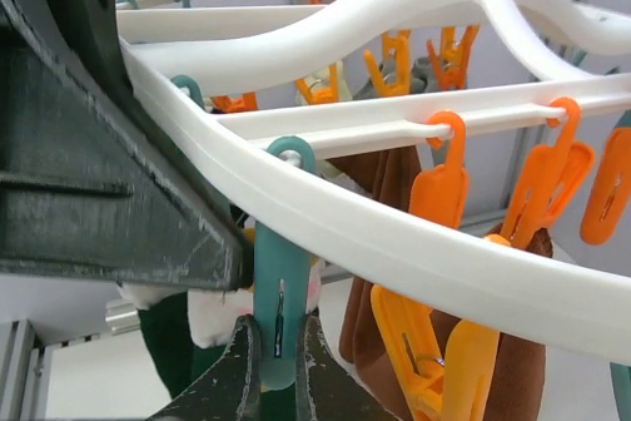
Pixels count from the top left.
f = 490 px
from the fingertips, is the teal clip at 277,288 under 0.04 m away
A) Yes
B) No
A)
